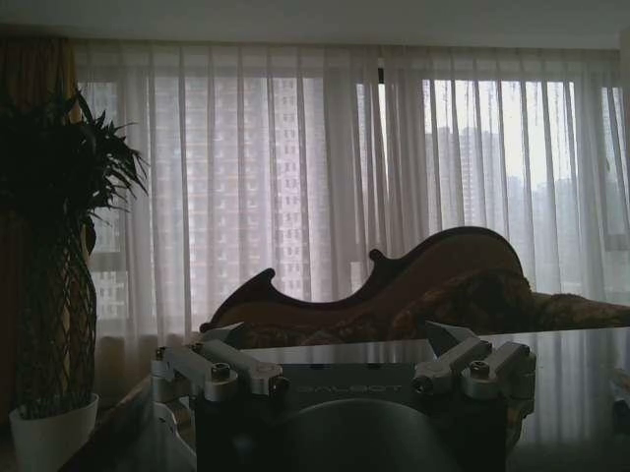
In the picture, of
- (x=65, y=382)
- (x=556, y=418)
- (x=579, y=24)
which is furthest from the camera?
(x=579, y=24)

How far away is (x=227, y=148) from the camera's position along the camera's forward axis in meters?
2.498

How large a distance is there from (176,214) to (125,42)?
1.107 meters

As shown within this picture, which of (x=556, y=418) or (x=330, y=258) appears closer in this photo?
(x=556, y=418)

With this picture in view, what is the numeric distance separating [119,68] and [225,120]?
2.431ft

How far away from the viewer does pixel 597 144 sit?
278.4cm

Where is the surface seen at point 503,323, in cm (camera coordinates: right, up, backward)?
(84.1, -37.1, -171.2)

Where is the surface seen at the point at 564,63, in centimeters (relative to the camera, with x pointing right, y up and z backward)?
(181.4, 128.2, -277.8)

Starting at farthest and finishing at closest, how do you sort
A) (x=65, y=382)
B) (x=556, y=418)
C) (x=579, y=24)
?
(x=579, y=24), (x=65, y=382), (x=556, y=418)

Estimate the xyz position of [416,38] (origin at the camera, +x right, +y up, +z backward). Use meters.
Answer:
(0.639, 1.258, -2.404)

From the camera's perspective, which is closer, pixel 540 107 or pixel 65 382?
pixel 65 382

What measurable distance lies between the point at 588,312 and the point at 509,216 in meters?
1.310

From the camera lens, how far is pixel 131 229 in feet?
7.976

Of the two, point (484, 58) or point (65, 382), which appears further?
point (484, 58)

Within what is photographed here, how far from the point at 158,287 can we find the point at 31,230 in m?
0.875

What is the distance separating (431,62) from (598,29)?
0.966 meters

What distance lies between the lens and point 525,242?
2698mm

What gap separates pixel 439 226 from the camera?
2625 mm

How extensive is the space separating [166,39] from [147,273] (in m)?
1.446

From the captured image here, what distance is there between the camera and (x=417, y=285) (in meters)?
1.930

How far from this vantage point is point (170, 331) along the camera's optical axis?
2.427m

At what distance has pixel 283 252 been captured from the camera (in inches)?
99.10

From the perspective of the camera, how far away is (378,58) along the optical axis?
2.648 m
